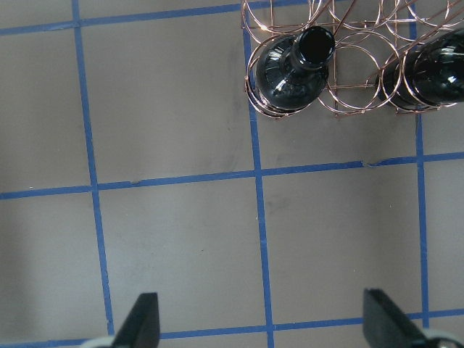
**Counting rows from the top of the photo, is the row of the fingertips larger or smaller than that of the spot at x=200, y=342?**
smaller

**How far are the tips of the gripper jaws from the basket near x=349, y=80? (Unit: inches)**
~15.8 in

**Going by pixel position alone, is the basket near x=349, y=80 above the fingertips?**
yes

